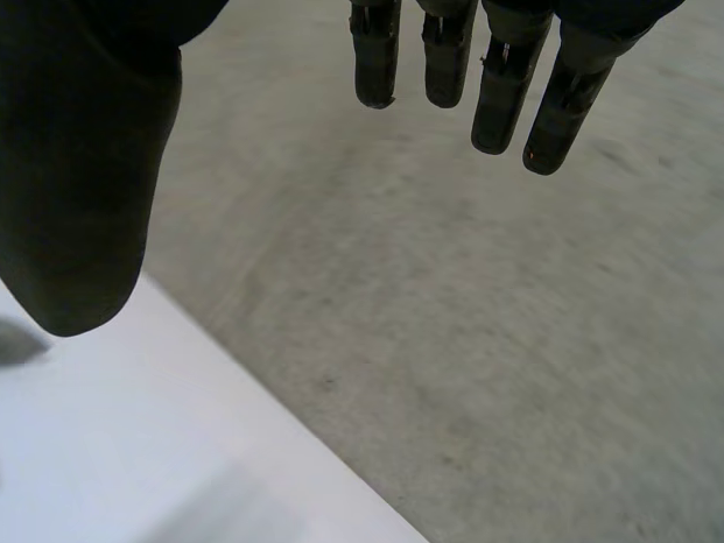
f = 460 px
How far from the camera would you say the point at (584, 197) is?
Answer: About 23.9 in.
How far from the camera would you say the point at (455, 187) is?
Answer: About 25.5 in.
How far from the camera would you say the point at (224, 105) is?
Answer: About 28.7 in.
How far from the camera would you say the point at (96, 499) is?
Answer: About 15.9 in.
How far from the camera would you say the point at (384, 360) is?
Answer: About 26.4 in.
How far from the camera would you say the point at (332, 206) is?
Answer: About 27.1 in.
